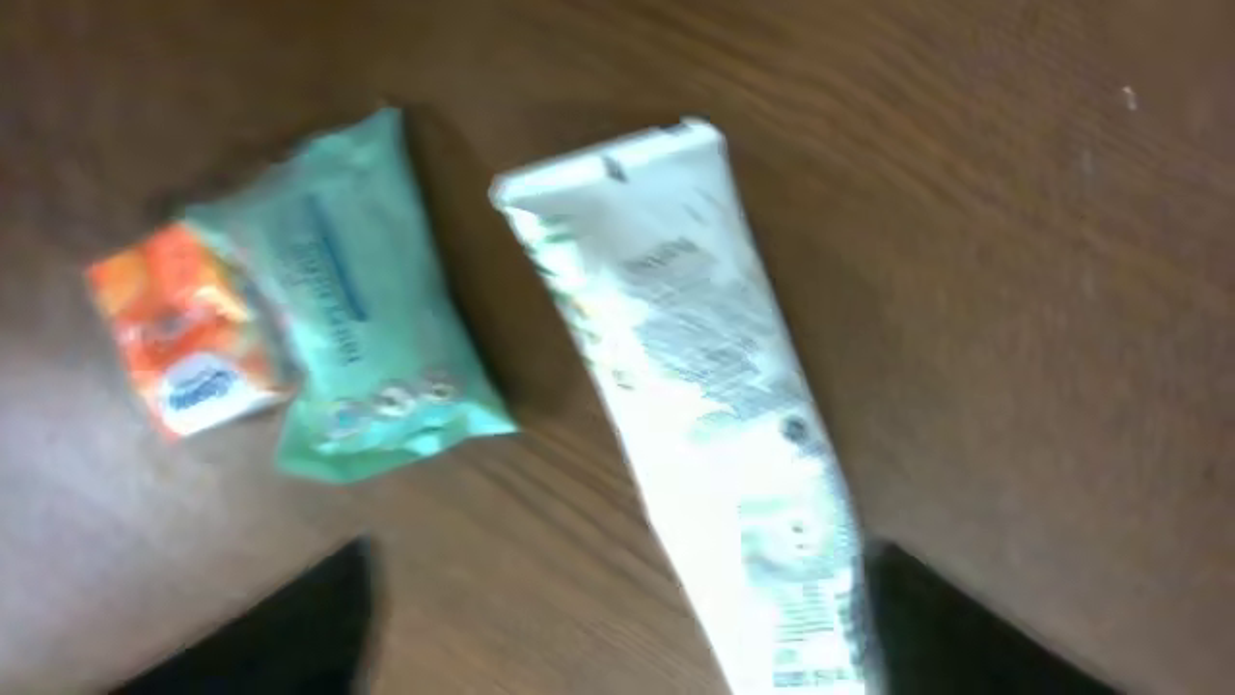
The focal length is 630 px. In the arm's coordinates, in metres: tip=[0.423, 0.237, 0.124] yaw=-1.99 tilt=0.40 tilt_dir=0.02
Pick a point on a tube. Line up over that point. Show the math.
Tube: at (724, 417)
Going straight down, the gripper lands at: (677, 418)
Gap right in the picture ≈ 0.016 m
Gap up in the picture ≈ 0.005 m
Picture right, in the arm's axes = (cos(yaw), sin(yaw)) = (cos(-1.99), sin(-1.99)) = (-0.407, -0.913)
Picture up, in the arm's axes = (-sin(yaw), cos(yaw)) = (0.913, -0.407)
Move = gap right × picture right + gap up × picture up = 0.016 × (-0.407, -0.913) + 0.005 × (0.913, -0.407) = (-0.002, -0.017) m
New position = tip + move = (0.423, 0.237) + (-0.002, -0.017) = (0.421, 0.220) m
Length of the move = √((-0.002)² + (-0.017)²) = 0.017 m
Lined up to begin with (within 0.02 m)? 0.017 < 0.02, so yes
